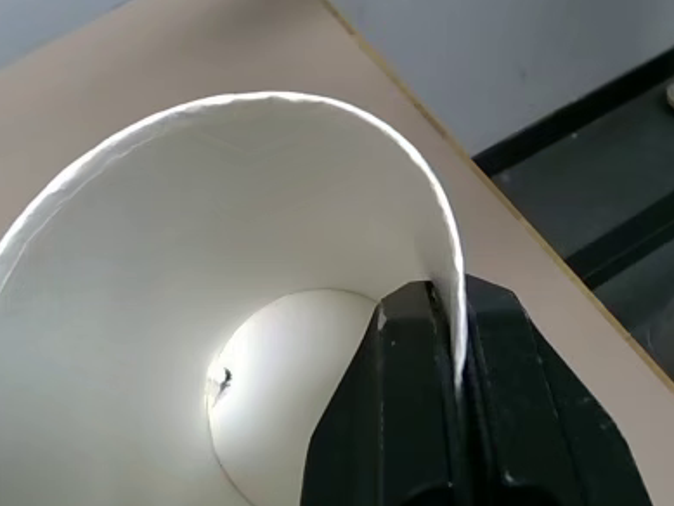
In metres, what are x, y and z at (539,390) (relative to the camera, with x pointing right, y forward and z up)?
(0.020, 0.068, -0.014)

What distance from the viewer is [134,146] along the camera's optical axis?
94 millimetres

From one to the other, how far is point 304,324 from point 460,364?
0.07 meters

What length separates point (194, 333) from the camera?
132 mm

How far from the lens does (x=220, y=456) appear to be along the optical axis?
0.14 metres

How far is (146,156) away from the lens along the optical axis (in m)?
0.10

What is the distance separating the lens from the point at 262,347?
0.14m

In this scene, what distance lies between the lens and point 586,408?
0.219ft

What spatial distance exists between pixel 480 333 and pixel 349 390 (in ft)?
0.05

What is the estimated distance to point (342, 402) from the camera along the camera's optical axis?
0.07 metres

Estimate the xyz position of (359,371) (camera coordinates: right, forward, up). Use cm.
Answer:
(0.2, 7.3, -1.3)

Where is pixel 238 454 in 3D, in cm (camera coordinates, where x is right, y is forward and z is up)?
(-1.9, 13.7, -4.0)

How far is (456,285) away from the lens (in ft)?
0.26

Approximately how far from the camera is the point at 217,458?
13.7 centimetres

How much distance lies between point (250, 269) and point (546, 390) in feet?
0.24
